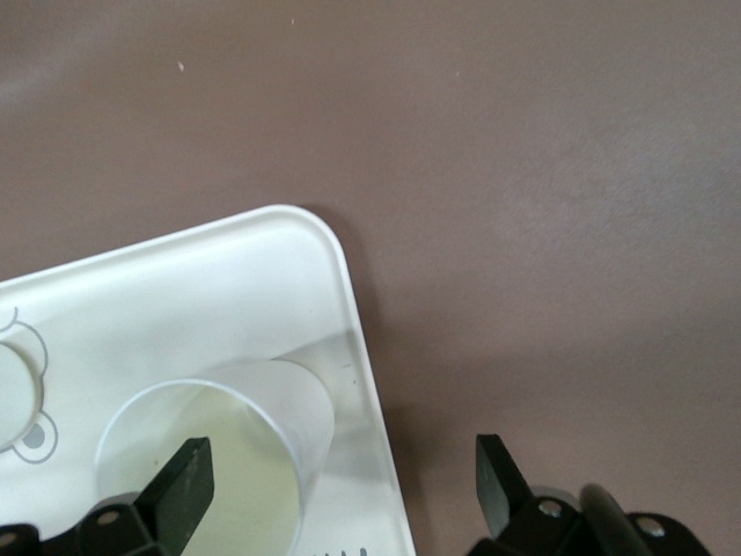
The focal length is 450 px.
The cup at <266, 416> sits 15.5 cm from the camera.
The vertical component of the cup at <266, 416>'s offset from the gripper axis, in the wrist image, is 1.3 cm up.
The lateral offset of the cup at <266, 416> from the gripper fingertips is 2.6 cm to the left.
